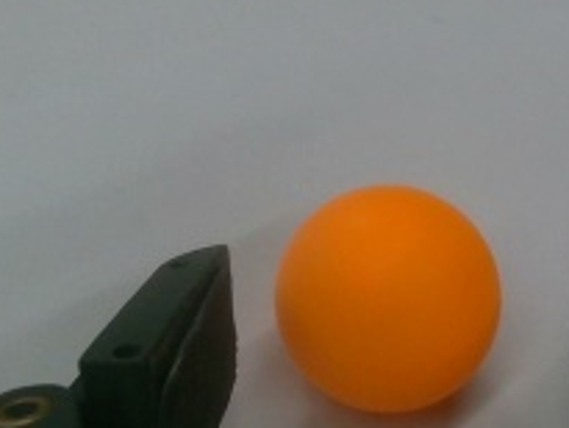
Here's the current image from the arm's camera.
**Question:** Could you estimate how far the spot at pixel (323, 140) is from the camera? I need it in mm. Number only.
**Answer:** 159

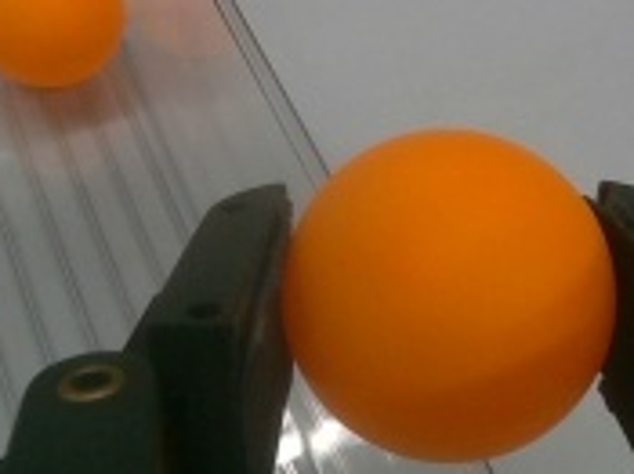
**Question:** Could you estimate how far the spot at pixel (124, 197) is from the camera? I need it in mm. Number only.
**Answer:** 212

